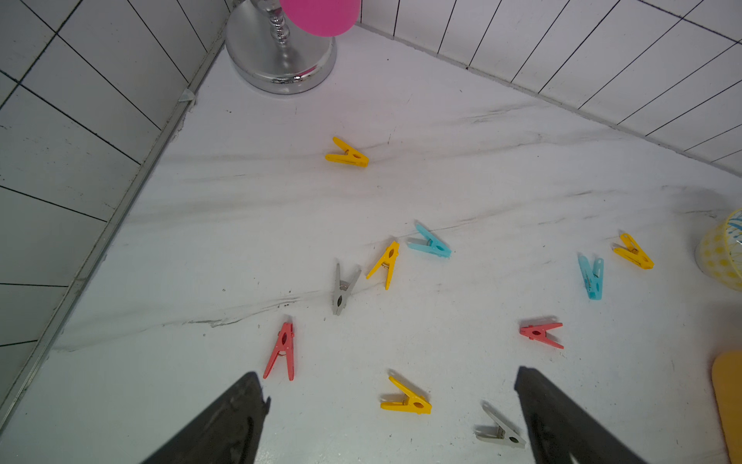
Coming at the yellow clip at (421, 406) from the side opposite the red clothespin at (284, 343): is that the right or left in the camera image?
right
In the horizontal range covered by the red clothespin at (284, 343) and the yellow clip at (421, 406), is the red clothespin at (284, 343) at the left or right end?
left
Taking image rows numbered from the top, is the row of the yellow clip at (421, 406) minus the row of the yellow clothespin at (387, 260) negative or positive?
positive
